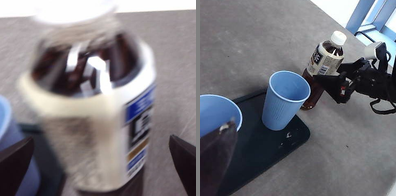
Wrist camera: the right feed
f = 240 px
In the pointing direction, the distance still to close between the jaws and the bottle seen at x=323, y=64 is 38.4 centimeters.
